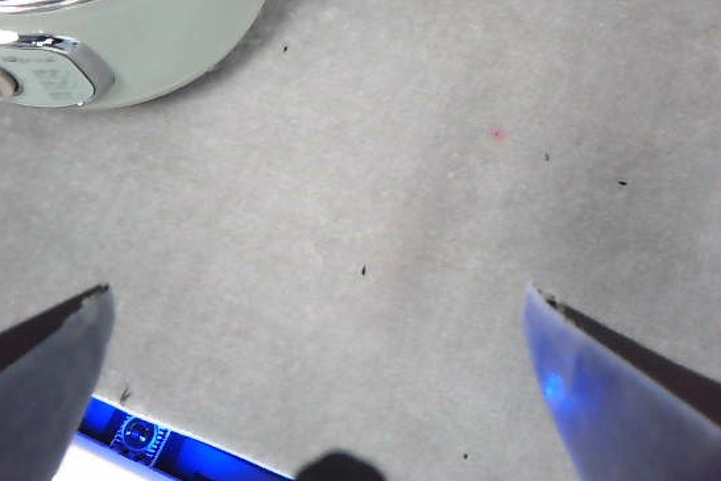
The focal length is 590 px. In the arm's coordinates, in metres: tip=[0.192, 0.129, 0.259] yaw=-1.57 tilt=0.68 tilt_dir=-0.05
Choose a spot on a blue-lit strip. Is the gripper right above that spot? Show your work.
Blue-lit strip: at (182, 455)
Spot straight below the gripper: (310, 349)
Gap right in the image ≈ -0.016 m
Gap up in the image ≈ -0.023 m
Image right, in the arm's axes = (cos(yaw), sin(yaw)) = (cos(-1.57), sin(-1.57)) = (0.001, -1.000)
Image up, in the arm's axes = (-sin(yaw), cos(yaw)) = (1.000, 0.001)
Move = gap right · image right + gap up · image up = -0.016 · (0.001, -1.000) + (-0.023) · (1.000, 0.001) = (-0.023, 0.016) m
Goal = tip + move = (0.192, 0.129) + (-0.023, 0.016) = (0.169, 0.145) m
Length of the move = √((-0.023)² + 0.016²) = 0.028 m
Lined up (within 0.02 m)? 0.028 ≥ 0.02, so no
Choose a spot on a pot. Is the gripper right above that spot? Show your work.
Pot: at (148, 17)
Spot straight below the gripper: (310, 349)
Gap right in the image ≈ -0.089 m
Gap up in the image ≈ 0.160 m
Image right, in the arm's axes = (cos(yaw), sin(yaw)) = (cos(-1.57), sin(-1.57)) = (0.001, -1.000)
Image up, in the arm's axes = (-sin(yaw), cos(yaw)) = (1.000, 0.001)
Move = gap right · image right + gap up · image up = -0.089 · (0.001, -1.000) + 0.160 · (1.000, 0.001) = (0.160, 0.089) m
Goal = tip + move = (0.192, 0.129) + (0.160, 0.089) = (0.352, 0.218) m
Length of the move = √(0.160² + 0.089²) = 0.183 m
Lined up (within 0.02 m)? 0.183 ≥ 0.02, so no
